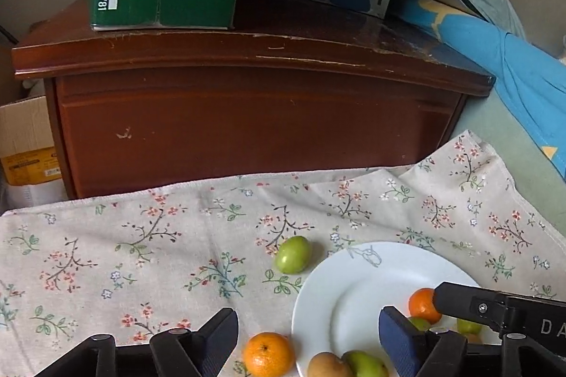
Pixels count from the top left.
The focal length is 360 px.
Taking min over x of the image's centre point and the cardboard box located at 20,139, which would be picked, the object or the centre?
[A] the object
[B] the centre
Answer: [A]
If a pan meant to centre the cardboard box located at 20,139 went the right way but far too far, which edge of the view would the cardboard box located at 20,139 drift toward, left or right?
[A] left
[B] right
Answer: [B]
